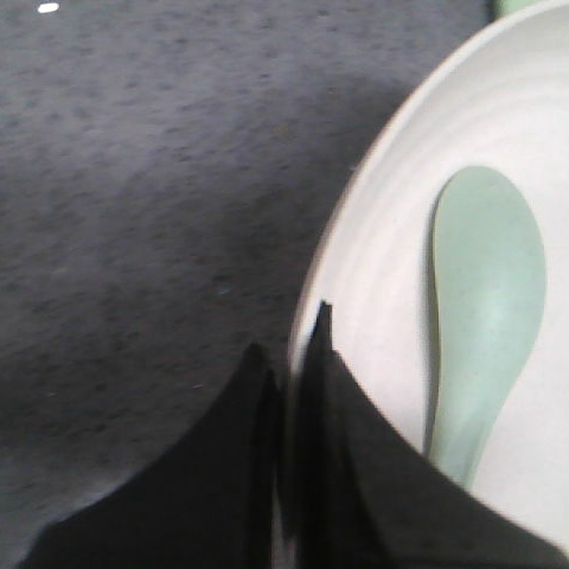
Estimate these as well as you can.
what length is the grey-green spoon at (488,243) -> 83 millimetres
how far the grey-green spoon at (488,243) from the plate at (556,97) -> 49 millimetres
